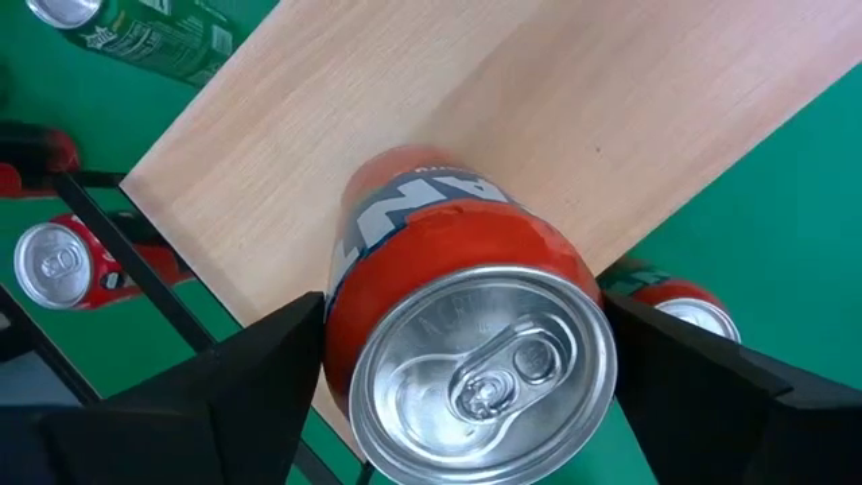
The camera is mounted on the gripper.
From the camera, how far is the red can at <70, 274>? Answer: About 27.1 cm.
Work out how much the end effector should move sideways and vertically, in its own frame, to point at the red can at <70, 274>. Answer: It's 23.5 cm left and 6.0 cm down.
